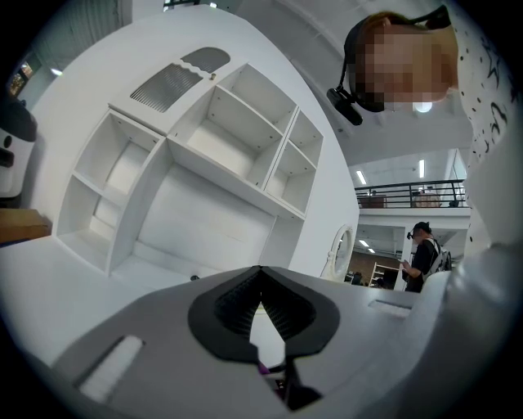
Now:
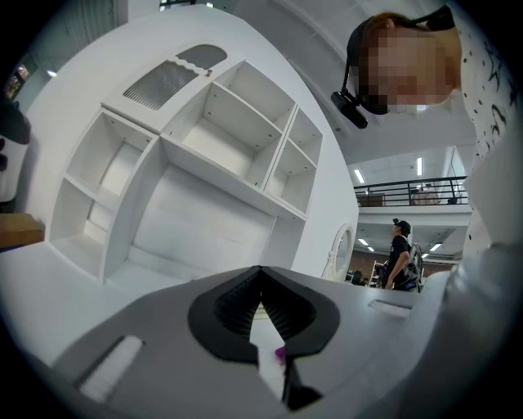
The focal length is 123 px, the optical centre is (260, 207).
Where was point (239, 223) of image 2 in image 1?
[240, 222]
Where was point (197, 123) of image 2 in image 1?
[201, 125]
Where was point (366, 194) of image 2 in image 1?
[367, 195]
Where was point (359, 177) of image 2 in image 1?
[361, 178]
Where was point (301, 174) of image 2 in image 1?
[301, 175]
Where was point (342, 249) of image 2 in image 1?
[342, 249]
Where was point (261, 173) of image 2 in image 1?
[261, 174]
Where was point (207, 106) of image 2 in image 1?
[211, 108]
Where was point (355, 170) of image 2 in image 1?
[357, 171]
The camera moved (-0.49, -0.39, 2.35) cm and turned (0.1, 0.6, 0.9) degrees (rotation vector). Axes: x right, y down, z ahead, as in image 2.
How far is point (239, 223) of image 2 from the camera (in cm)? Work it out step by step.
Same point in image 1: (240, 222)
Lens distortion: small
Without the rotation = (240, 222) rotated by (-0.1, -0.6, -0.9) degrees = (239, 223)
Shift in x = 239 - 239 = 0 px, too small to triangulate
Depth by eye ~ 68.4 cm
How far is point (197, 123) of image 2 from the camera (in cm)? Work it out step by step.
Same point in image 1: (201, 125)
Lens distortion: too large to triangulate
Depth by eye ~ 54.1 cm
